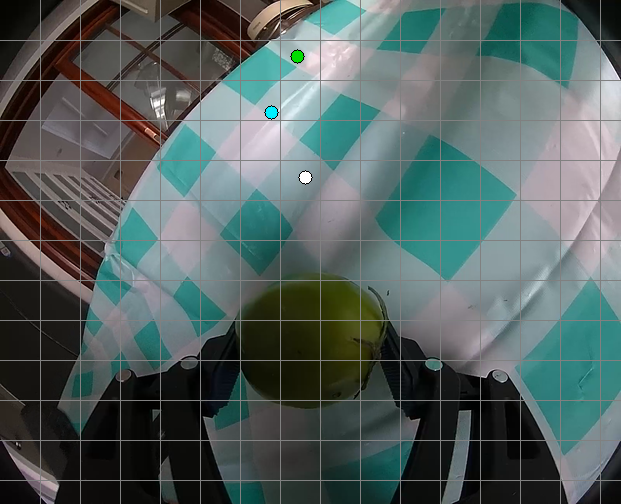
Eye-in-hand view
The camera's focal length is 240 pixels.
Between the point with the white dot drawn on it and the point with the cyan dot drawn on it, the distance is 0.073 metres.
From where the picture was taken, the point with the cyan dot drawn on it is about 0.186 metres away.
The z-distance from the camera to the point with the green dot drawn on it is 0.168 metres.
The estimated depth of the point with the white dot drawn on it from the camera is 0.190 metres.
